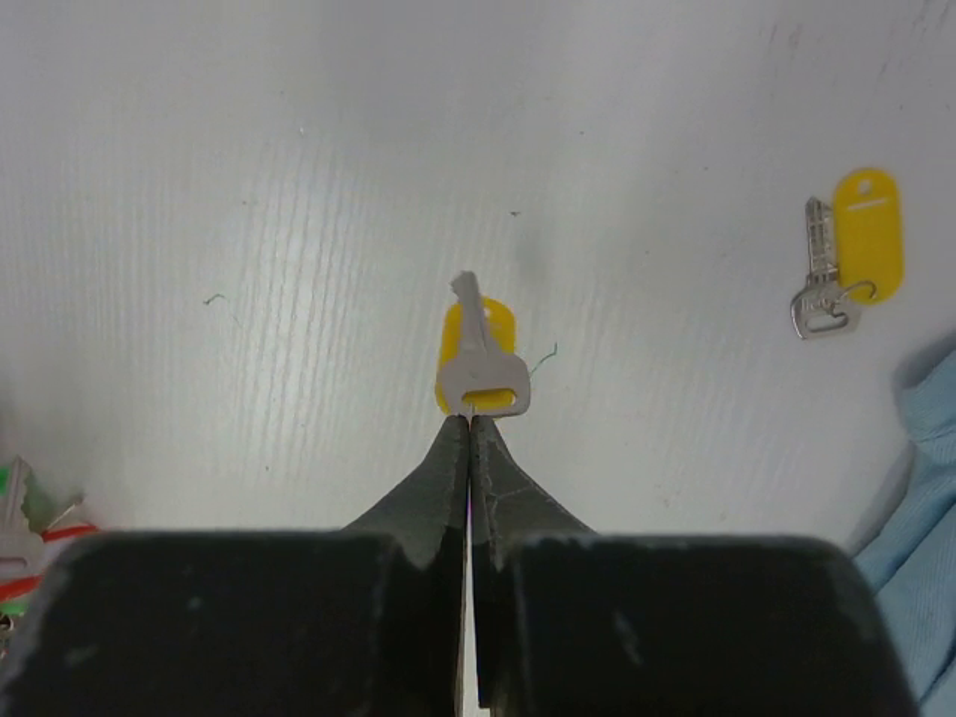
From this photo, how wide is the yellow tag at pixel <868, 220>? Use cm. Around 2.4 cm.
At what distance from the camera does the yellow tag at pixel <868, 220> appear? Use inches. Around 8.2 in.
